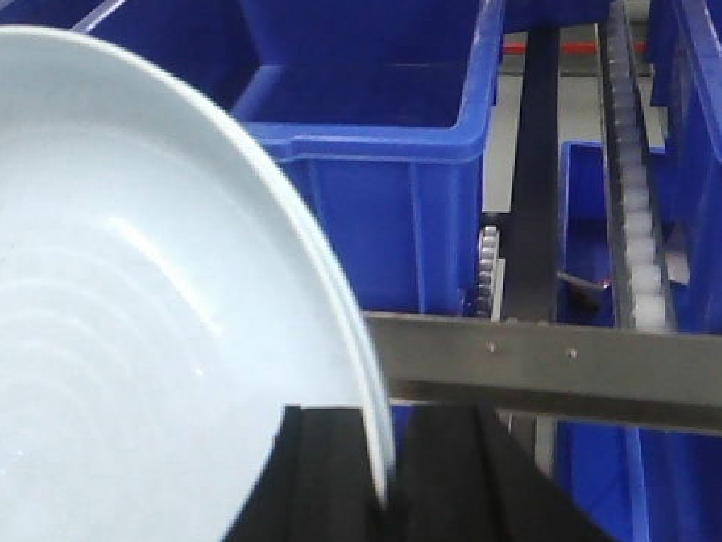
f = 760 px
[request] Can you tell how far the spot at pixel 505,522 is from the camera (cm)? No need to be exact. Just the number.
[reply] 8
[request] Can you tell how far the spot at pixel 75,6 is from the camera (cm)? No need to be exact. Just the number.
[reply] 84
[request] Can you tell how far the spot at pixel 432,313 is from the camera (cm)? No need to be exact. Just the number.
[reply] 55
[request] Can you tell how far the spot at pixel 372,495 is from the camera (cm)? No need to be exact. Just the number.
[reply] 10
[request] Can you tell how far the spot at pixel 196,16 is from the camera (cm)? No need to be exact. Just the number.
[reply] 85
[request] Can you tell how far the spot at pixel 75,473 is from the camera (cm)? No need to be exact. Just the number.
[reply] 17
